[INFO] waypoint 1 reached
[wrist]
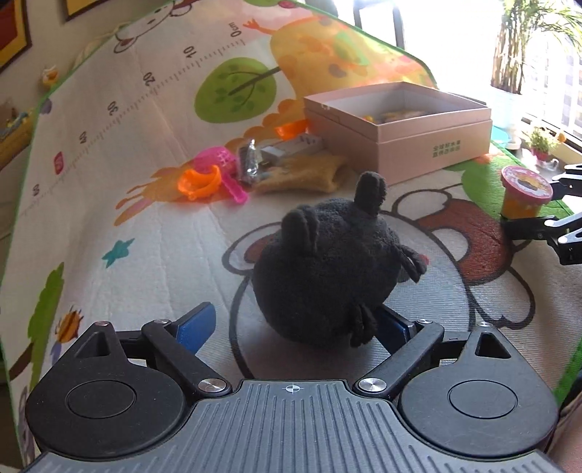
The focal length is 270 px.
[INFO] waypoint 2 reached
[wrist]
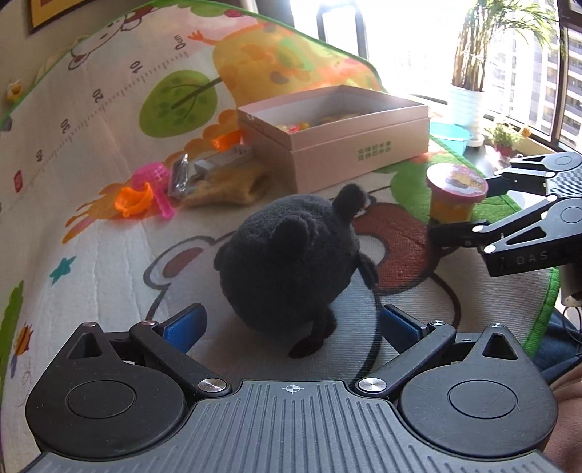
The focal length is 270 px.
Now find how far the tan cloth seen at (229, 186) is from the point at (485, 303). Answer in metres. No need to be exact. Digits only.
0.25
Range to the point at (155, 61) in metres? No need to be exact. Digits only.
0.42
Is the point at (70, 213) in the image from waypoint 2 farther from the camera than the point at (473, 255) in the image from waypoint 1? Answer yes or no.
Yes.
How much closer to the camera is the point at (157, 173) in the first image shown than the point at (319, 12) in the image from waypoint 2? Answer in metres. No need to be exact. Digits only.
1.82
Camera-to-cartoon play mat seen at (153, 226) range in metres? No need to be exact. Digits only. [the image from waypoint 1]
0.28
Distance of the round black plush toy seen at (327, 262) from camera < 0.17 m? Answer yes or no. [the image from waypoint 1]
Yes.
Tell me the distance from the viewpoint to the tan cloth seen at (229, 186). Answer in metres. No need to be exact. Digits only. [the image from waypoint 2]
0.27
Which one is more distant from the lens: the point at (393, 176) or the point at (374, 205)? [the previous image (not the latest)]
point at (393, 176)
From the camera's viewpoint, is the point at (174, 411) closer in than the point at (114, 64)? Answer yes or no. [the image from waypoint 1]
Yes.
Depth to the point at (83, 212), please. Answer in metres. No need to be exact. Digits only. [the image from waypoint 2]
0.34
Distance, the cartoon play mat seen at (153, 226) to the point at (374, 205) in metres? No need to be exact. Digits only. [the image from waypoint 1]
0.25
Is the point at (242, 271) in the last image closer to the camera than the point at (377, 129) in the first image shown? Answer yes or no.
Yes.
